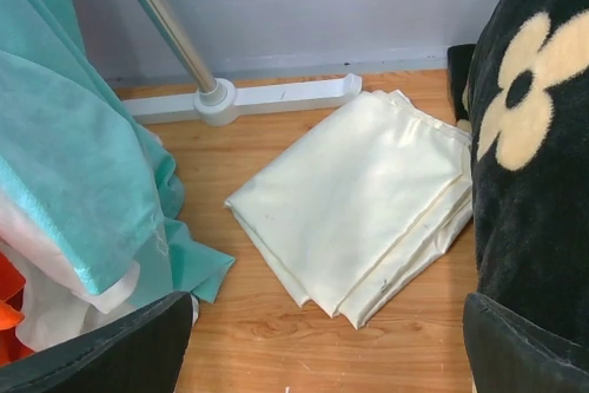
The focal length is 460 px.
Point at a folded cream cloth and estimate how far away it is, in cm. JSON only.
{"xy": [349, 207], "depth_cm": 48.6}
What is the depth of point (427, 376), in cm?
40.6
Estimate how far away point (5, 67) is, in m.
0.221
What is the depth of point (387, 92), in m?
0.572
